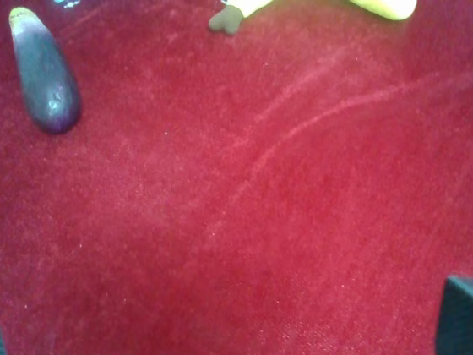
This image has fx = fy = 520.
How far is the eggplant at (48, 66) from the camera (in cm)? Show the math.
True size ~ 3.7 cm
Opposite edges: (19, 76), (65, 61)
Size in the image = sqrt((65 - 19)**2 + (76 - 61)**2) = 48 px
Distance = focal length * true size / size in the image = 520 * 3.7 / 48 = 40.1 cm
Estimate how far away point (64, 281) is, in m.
0.376
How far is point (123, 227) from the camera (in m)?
0.395
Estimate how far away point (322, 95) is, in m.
0.450
